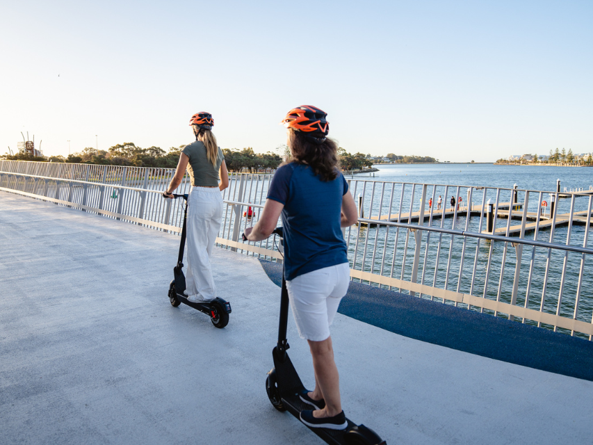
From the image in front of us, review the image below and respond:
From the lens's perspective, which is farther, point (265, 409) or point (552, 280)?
point (552, 280)

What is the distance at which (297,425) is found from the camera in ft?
8.22

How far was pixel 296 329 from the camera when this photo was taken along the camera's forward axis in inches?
159

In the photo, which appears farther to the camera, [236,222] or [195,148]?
[236,222]

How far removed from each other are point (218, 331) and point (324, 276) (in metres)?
2.13

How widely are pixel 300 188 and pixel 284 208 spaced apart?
156 mm

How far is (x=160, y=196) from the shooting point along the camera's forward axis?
9.87 metres

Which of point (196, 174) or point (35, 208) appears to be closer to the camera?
point (196, 174)

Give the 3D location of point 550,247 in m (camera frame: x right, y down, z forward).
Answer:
(2.51, 0.24, 4.19)

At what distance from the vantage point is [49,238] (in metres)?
7.94

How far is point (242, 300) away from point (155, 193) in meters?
6.03

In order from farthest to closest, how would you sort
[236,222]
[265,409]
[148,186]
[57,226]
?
1. [148,186]
2. [57,226]
3. [236,222]
4. [265,409]

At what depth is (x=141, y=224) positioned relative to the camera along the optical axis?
405 inches

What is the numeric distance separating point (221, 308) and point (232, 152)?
46368mm

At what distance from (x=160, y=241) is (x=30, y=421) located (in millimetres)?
5806

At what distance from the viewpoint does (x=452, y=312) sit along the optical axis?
466cm

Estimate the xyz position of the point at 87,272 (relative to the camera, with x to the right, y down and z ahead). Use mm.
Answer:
(-2793, 674, 5639)

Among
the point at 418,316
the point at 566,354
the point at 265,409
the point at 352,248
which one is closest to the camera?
the point at 265,409

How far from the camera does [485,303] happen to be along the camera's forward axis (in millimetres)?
4664

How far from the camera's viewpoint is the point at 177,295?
4299mm

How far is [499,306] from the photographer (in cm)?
456

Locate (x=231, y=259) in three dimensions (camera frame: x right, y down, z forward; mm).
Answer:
(-1050, 603, 6848)

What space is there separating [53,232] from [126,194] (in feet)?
8.87
